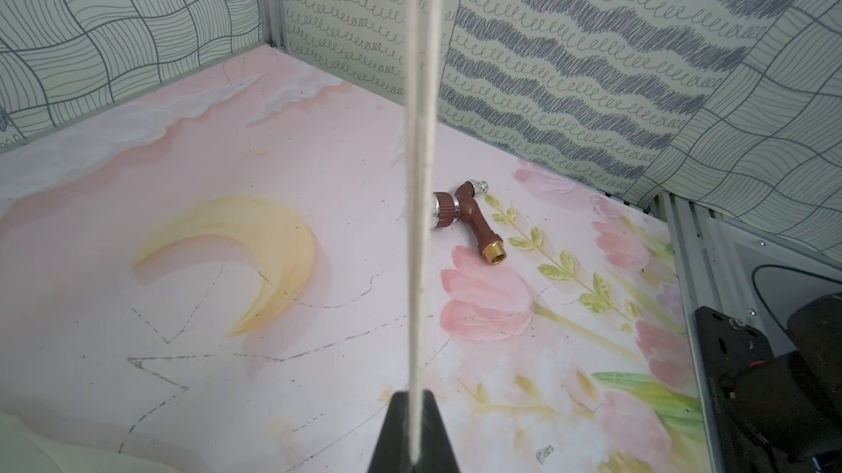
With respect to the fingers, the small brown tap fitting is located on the right.
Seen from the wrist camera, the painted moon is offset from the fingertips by fifteen centimetres to the left.
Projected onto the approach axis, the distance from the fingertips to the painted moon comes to twenty-three centimetres.
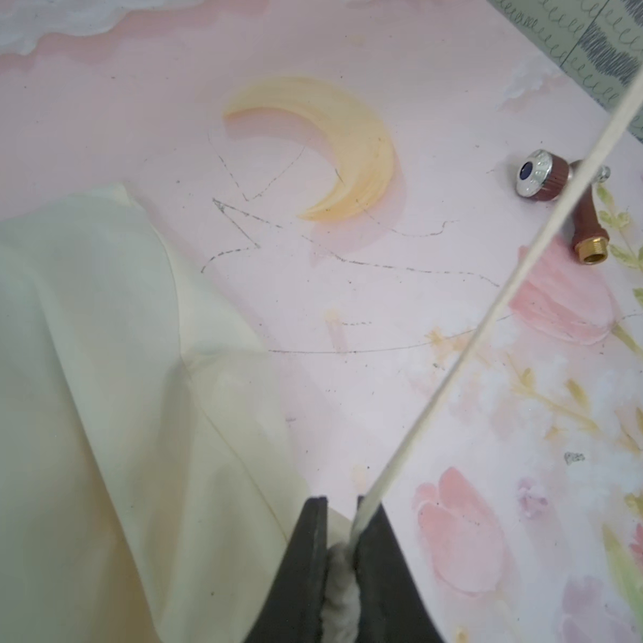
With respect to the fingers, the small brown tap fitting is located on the right.
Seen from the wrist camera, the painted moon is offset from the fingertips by one centimetre to the right.
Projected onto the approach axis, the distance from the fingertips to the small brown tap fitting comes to twenty-seven centimetres.
